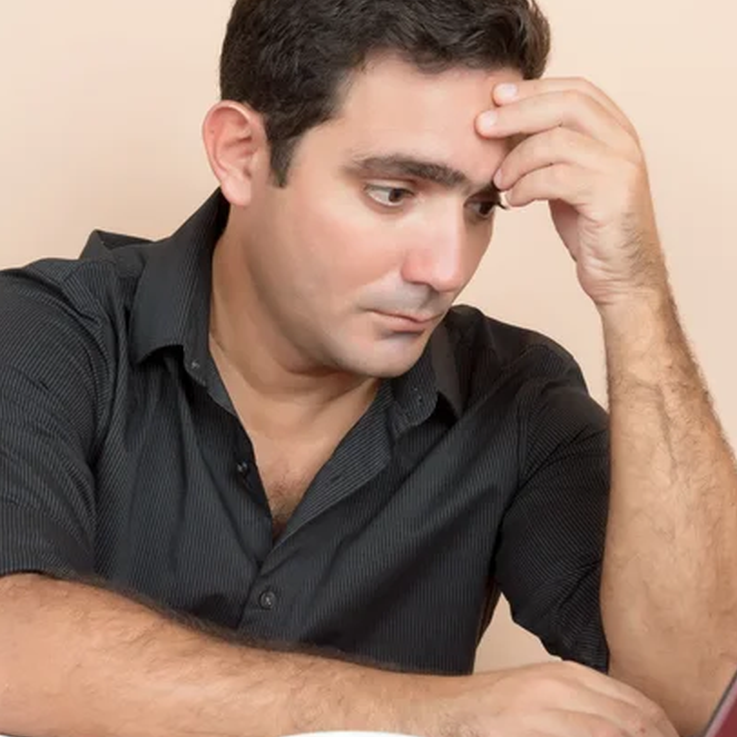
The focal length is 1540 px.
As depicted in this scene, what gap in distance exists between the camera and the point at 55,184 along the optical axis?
2392 mm

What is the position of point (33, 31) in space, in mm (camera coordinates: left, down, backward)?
(506, -509, -2368)

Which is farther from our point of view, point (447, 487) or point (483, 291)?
point (483, 291)

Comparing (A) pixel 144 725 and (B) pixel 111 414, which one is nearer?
(A) pixel 144 725

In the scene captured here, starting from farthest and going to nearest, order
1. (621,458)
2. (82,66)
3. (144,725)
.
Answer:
(82,66), (621,458), (144,725)

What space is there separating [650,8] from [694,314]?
50 centimetres

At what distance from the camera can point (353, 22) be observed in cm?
157

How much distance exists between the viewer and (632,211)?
1605 mm

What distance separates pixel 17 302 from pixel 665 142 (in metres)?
1.25

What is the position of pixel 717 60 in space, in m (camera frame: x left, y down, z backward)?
(-0.57, -0.50, -2.52)

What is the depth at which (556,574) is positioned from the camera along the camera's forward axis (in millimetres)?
1730

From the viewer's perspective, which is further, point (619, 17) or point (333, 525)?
point (619, 17)

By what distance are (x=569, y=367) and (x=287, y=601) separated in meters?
0.48

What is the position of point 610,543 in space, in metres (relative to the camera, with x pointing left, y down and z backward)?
(-0.25, 0.18, -1.58)

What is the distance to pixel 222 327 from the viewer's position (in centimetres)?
183

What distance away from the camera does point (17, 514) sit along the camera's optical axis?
1.34m

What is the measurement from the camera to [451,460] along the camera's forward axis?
177 centimetres

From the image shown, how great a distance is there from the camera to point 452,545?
5.87 feet

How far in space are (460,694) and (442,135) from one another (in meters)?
0.62

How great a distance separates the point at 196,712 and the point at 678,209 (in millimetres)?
1604

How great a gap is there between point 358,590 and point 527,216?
3.19 feet

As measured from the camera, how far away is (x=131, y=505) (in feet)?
5.45

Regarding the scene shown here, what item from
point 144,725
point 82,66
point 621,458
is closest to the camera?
point 144,725
